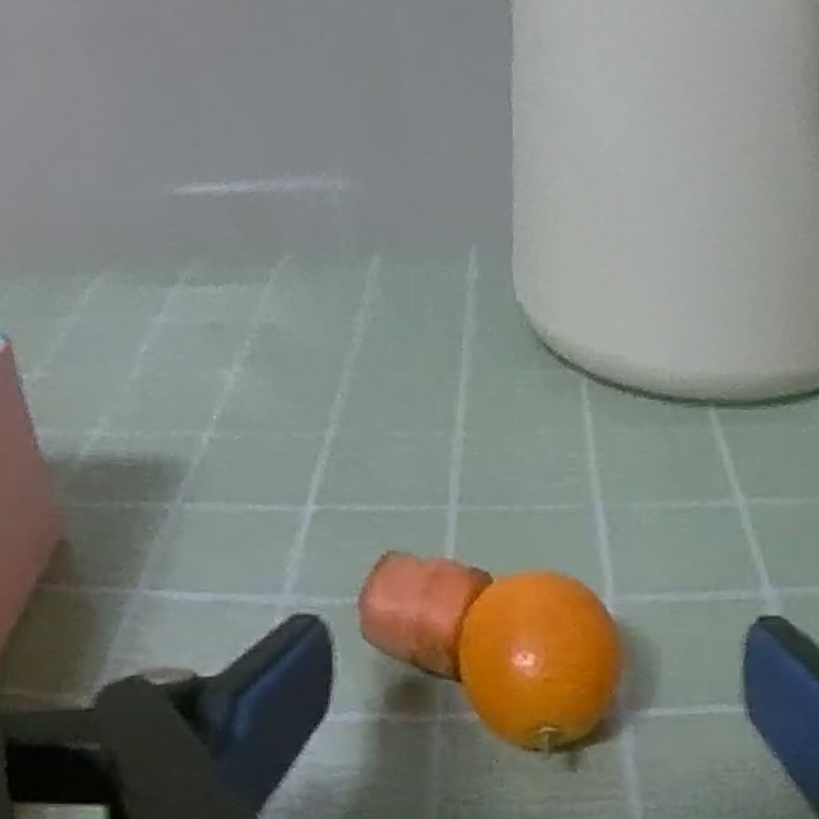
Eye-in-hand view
Judging by the image, how wide do you think the orange at 541,646 is? Measure in centimeters.
Answer:
3 cm.
